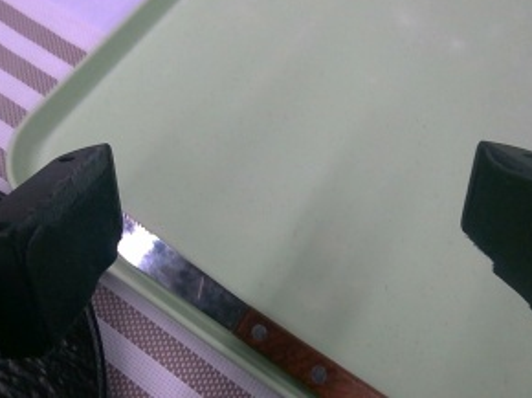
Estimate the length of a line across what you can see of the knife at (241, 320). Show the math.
Real size ≈ 1.2 cm
Opposite edges: (234, 332), (251, 308)
Size in pixels = sqrt((251 - 234)^2 + (332 - 308)^2) = 29 px
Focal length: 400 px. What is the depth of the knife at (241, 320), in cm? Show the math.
Depth = focal length * real size / size in pixels = 400 * 1.2 / 29 = 16.6 cm
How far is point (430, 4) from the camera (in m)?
0.236
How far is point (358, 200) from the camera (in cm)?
18.8
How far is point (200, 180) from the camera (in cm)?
18.9
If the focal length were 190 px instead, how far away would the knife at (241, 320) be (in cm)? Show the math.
Depth = focal length * real size / size in pixels = 190 * 1.2 / 29 = 7.9 cm
